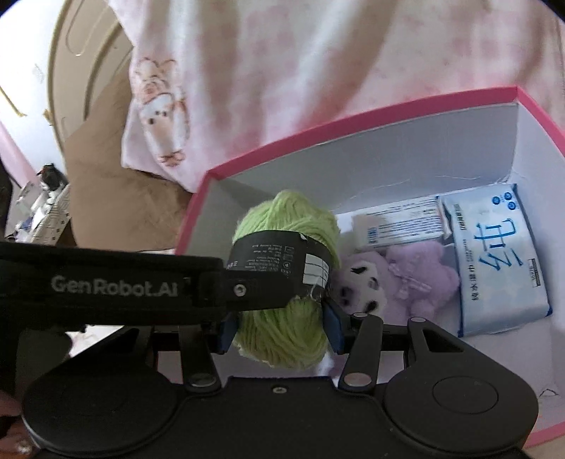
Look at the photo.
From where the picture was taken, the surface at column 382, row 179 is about 21.0 centimetres away.
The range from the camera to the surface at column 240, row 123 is 23.9 centimetres.
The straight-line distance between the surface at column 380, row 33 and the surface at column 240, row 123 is 15.7 centimetres.
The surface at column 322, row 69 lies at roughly 18.1 centimetres from the camera.
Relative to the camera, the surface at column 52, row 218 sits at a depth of 97.3 centimetres.
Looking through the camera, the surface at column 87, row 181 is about 44.8 centimetres away.
